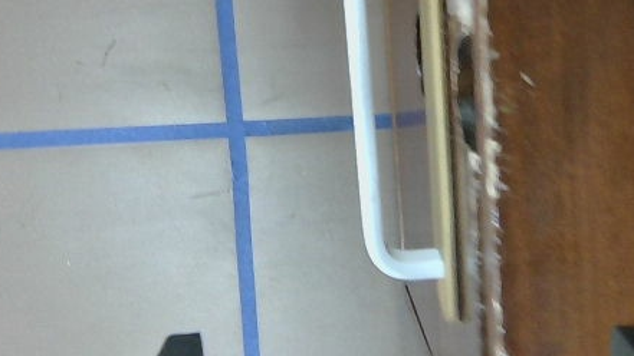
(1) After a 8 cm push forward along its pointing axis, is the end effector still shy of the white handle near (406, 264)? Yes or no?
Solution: Yes.
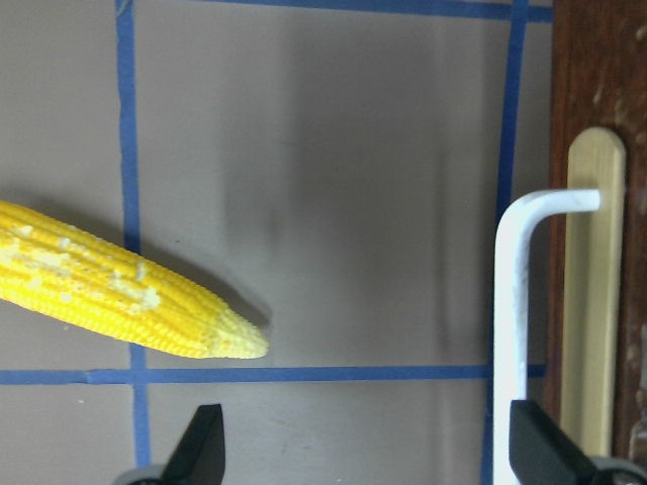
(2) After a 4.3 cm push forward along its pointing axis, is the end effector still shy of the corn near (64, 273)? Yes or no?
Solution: Yes.
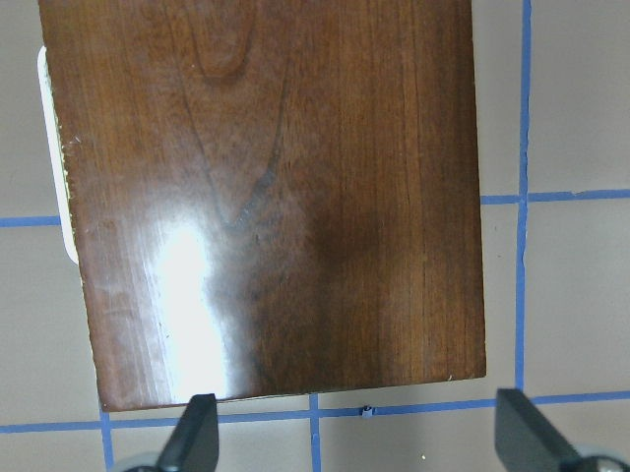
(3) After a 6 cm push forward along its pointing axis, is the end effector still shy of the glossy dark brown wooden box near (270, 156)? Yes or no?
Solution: Yes.
